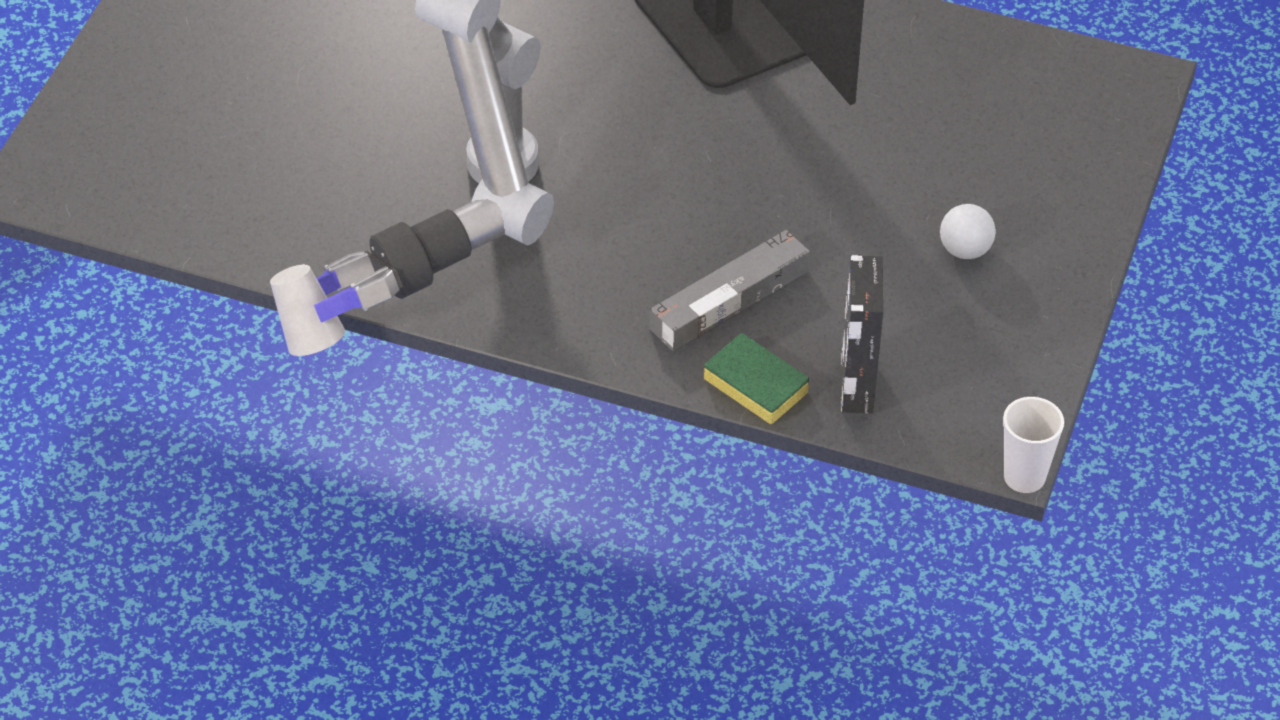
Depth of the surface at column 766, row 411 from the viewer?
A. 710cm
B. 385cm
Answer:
B
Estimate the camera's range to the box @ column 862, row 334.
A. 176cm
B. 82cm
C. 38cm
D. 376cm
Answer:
D
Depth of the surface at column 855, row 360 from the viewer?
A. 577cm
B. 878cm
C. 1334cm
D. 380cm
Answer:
D
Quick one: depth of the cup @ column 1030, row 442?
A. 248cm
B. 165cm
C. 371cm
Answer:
C
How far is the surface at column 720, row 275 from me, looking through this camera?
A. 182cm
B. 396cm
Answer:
B
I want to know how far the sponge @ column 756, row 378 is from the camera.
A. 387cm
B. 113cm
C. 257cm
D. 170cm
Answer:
A
